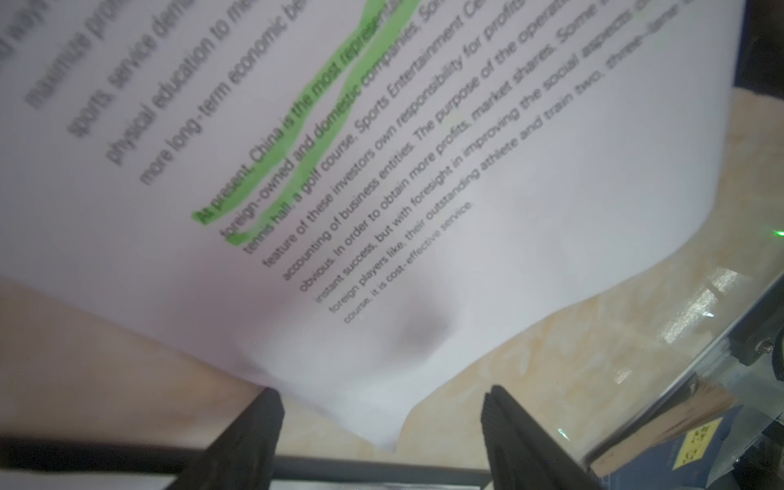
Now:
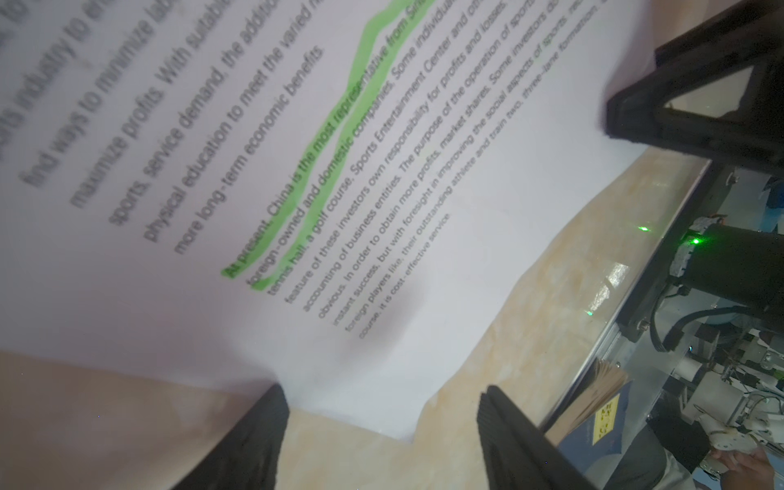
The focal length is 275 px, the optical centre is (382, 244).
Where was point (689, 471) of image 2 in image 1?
out of view
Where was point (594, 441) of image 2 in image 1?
[676, 466]
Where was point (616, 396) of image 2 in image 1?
[718, 419]
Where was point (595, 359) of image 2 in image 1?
[694, 374]
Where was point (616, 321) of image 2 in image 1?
[729, 336]
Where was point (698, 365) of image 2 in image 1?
out of view
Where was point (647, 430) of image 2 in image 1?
[727, 478]
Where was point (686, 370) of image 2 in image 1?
out of view
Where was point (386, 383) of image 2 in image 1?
[485, 338]
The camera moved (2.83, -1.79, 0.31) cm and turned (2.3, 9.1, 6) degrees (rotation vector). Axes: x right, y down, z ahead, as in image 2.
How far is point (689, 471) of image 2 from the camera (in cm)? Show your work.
Match in image 1: out of view, so can't triangulate
Depth ~ 76.6 cm
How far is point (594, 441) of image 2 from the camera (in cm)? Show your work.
Match in image 1: (676, 466)
Lens distortion: small, but non-square pixels can throw off triangulation
Depth ~ 30.0 cm
